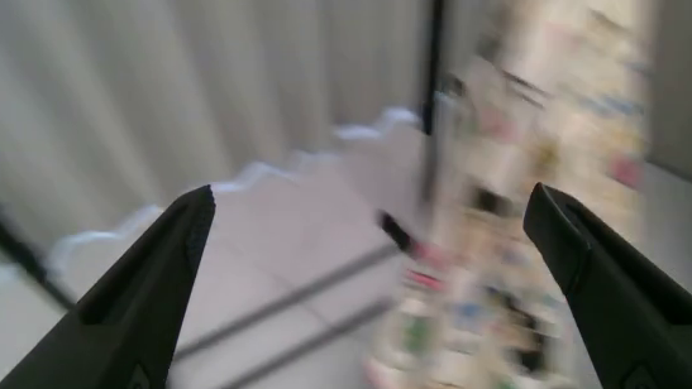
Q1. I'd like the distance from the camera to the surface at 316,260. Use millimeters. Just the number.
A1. 1167

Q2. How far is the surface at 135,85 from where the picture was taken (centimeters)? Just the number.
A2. 110.2

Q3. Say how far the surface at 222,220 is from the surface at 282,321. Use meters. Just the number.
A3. 0.432

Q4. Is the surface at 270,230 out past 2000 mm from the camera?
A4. No.

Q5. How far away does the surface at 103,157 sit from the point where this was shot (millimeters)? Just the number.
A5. 1171

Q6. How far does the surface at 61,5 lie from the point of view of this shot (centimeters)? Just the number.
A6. 91.5

